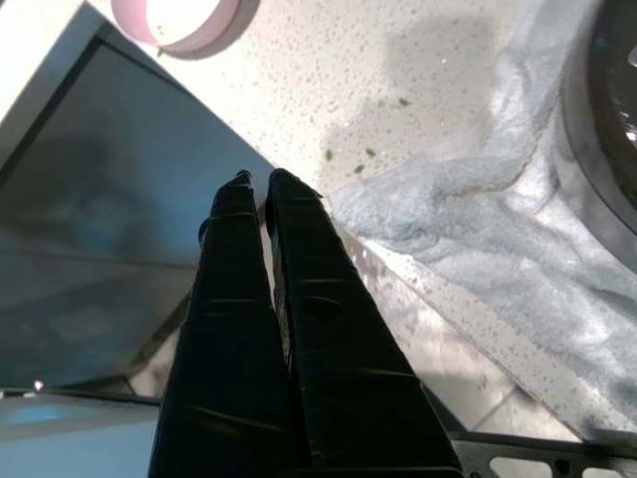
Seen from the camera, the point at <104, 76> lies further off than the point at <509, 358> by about 10 inches.
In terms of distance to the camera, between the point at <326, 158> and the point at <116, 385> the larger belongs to the point at <116, 385>.
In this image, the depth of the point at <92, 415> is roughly 15 inches.
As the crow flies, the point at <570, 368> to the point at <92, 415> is 12 inches.
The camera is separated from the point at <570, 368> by 16 inches.
